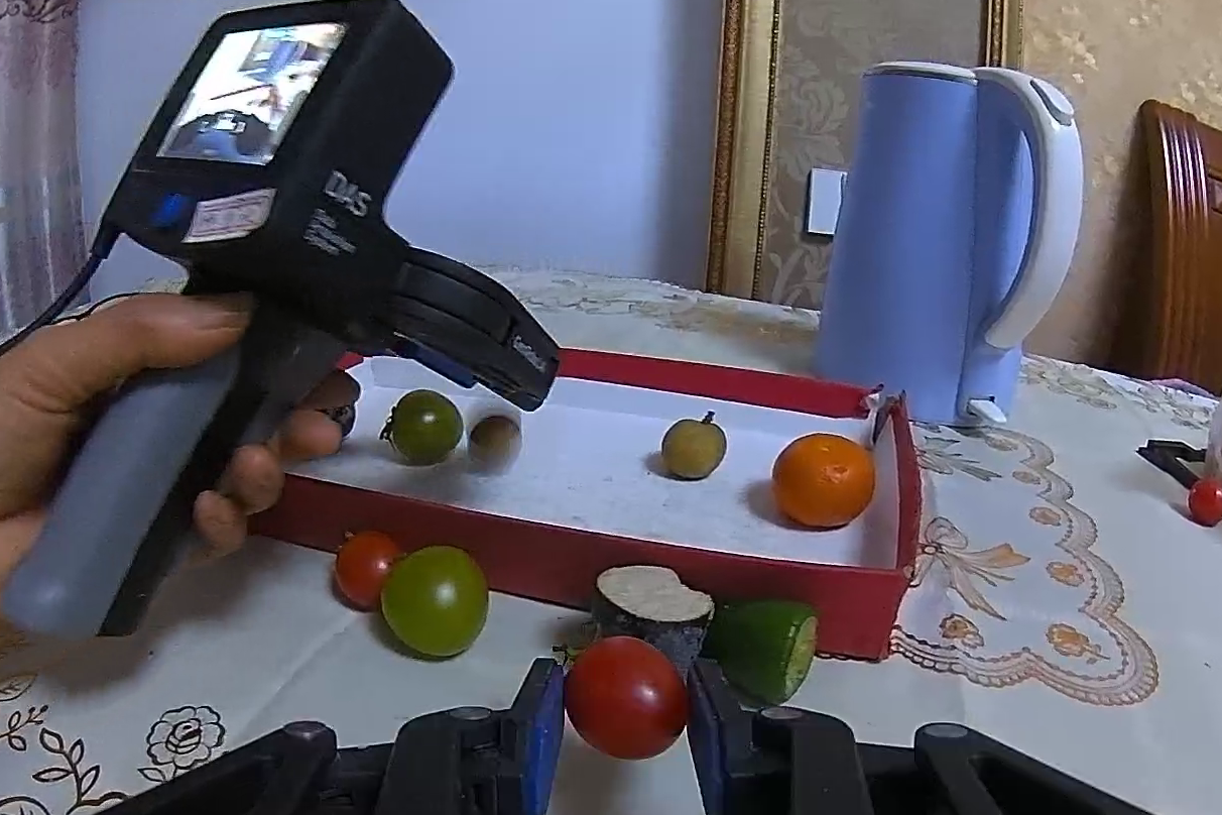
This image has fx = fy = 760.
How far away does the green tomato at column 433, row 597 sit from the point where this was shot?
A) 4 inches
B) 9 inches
B
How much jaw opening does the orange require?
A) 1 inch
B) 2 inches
B
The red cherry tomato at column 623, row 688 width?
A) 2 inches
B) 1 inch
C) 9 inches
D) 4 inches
B
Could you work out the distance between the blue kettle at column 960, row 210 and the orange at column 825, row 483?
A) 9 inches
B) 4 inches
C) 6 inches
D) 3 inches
A
